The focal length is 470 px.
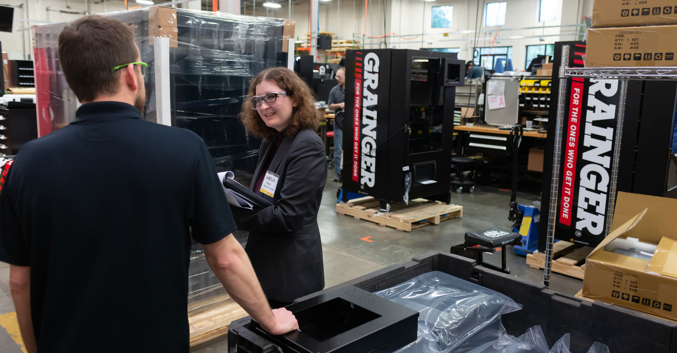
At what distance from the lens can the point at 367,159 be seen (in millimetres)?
5328

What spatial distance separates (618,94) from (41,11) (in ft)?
55.8

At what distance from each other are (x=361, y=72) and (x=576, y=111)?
229 centimetres

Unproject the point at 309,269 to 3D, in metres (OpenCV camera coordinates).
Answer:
(-0.11, 0.36, 1.84)

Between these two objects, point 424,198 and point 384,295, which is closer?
point 384,295

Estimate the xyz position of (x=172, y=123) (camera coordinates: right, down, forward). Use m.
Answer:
(-0.87, -0.28, 2.48)

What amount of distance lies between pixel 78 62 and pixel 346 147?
465cm

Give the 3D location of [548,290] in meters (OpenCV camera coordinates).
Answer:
(0.67, 0.36, 1.50)

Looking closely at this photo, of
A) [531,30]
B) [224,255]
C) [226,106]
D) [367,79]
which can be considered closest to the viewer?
[224,255]

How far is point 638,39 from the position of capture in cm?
164

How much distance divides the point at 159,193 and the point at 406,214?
4.40 m

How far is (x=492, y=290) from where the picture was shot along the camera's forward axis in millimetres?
1638

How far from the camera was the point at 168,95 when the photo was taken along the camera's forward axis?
2438mm

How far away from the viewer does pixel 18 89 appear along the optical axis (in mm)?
5691

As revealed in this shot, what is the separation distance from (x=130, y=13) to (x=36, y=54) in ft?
4.14

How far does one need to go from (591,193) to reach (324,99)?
6511 millimetres

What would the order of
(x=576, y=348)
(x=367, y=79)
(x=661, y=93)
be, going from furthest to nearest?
(x=367, y=79) > (x=661, y=93) > (x=576, y=348)

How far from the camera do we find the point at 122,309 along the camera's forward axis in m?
1.00

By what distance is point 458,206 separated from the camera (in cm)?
561

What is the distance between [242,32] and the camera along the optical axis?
2.70m

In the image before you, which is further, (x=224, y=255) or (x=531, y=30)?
(x=531, y=30)

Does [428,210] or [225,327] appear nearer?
[225,327]

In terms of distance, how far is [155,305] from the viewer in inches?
40.8
